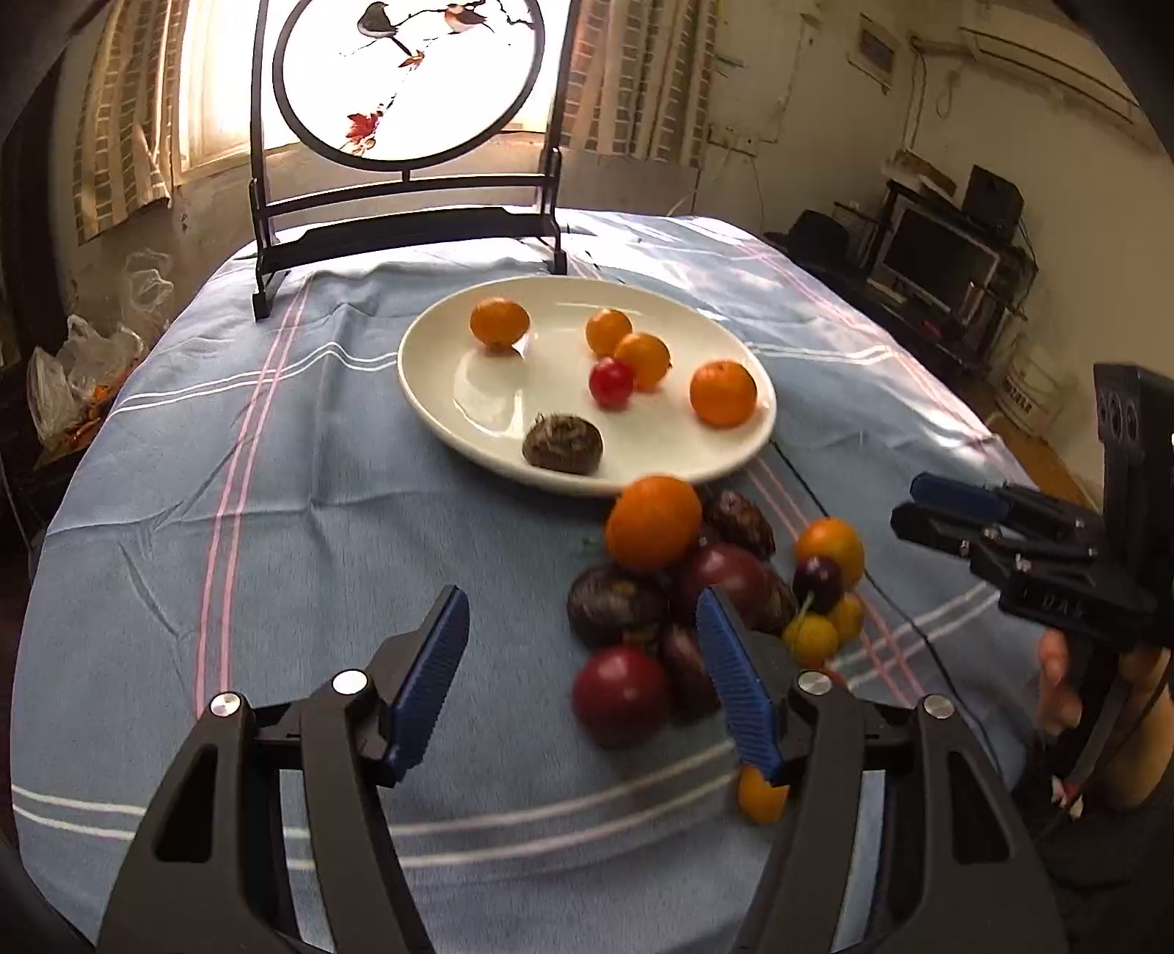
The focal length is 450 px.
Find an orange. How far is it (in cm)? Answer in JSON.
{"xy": [651, 523], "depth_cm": 17.5}
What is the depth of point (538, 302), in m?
0.366
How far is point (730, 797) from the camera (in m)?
0.140
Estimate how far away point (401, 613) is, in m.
0.182
